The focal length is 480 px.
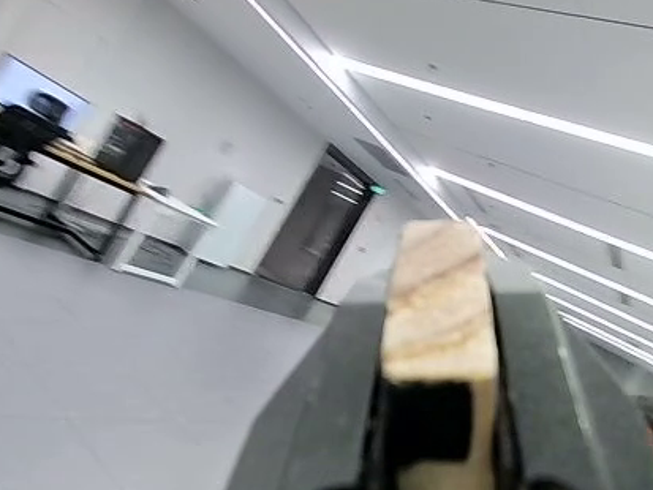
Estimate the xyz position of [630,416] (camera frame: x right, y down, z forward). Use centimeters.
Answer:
(3.6, 2.0, 5.1)

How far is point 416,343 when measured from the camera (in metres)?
0.06

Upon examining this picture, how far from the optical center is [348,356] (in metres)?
0.06

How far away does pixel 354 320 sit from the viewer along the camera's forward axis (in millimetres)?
69

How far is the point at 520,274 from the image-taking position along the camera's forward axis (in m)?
0.07

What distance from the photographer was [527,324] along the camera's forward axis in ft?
0.20

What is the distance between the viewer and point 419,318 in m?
0.07

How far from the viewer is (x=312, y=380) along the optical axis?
0.06 m

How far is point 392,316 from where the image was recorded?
67 millimetres

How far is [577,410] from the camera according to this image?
0.163ft
